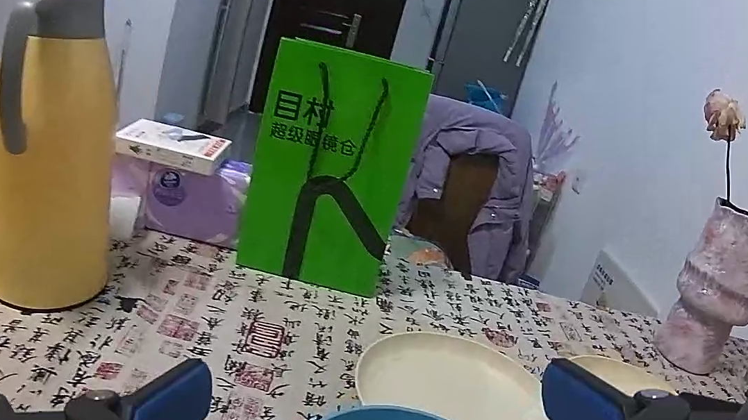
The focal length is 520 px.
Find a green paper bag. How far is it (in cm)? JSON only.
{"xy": [344, 116], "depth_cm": 56.1}
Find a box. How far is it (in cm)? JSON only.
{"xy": [178, 148], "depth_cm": 58.8}
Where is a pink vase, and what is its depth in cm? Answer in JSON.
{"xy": [721, 282], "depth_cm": 60.6}
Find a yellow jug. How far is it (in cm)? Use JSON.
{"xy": [46, 119], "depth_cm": 36.0}
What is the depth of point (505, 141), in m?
1.273
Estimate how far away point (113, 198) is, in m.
0.583
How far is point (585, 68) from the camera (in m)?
2.164
